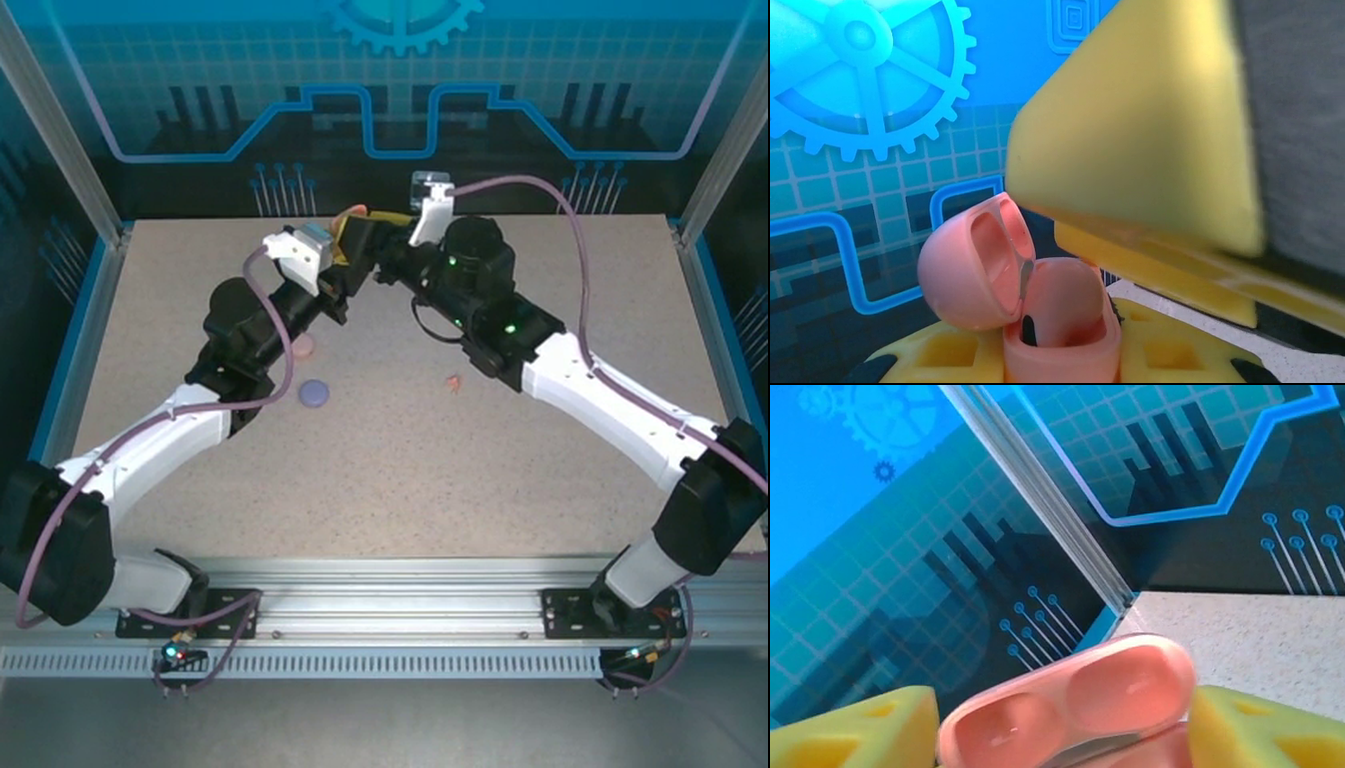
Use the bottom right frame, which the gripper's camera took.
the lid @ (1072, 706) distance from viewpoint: 10 centimetres
